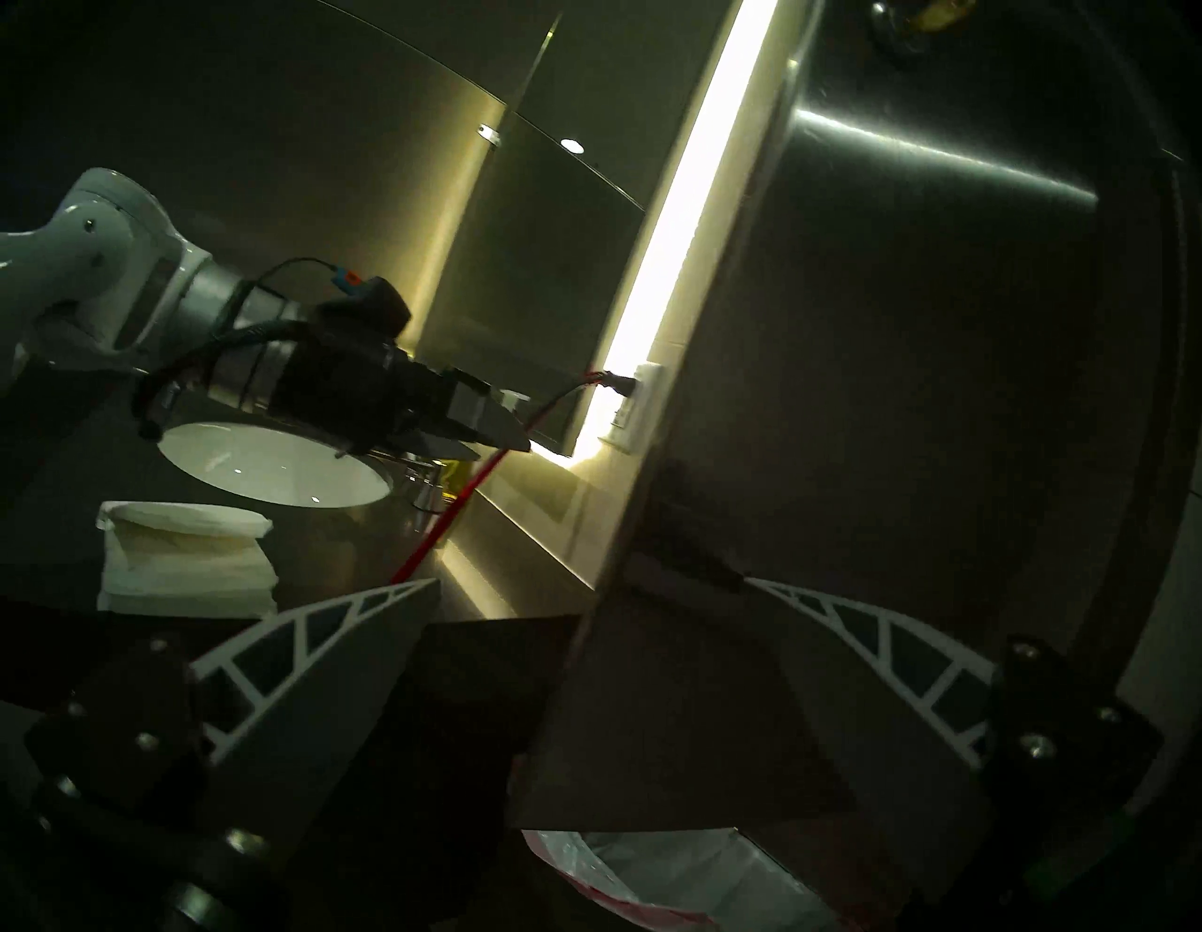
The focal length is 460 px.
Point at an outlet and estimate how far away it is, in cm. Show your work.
Location: (632, 422)
Endpoints: (620, 449), (660, 365)
Size in the image = √((660 − 620)² + (449 − 365)²) = 93 px
True size ≈ 11.8 cm
Distance from the camera = focal length × true size / size in the image = 460 × 11.8 / 93 = 58.4 cm
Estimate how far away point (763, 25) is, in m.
0.525
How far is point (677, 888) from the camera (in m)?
0.467
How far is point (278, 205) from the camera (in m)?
0.893
